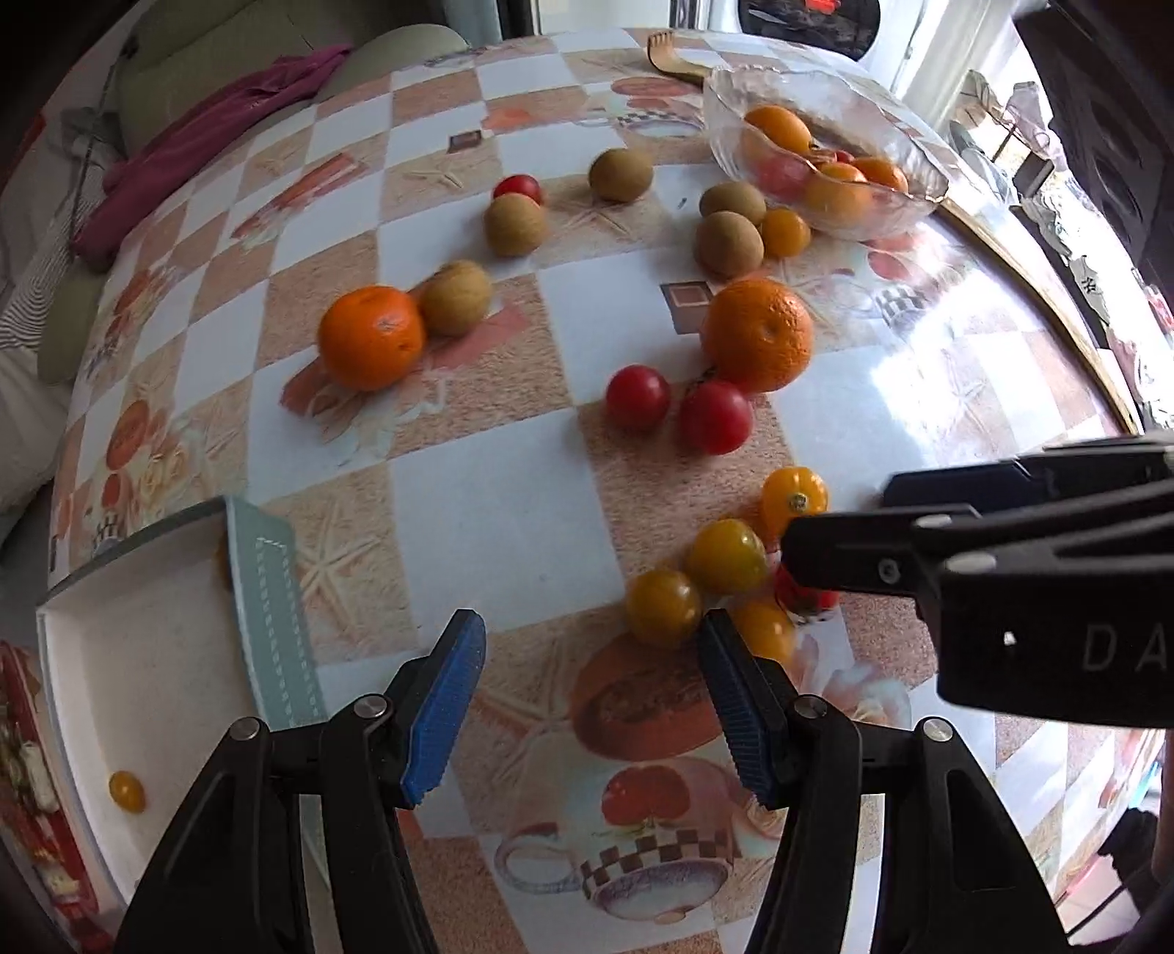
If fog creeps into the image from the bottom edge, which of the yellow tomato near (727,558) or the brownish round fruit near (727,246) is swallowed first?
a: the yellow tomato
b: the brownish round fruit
a: the yellow tomato
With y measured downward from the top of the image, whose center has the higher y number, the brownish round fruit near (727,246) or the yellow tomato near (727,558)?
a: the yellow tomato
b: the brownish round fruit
a: the yellow tomato
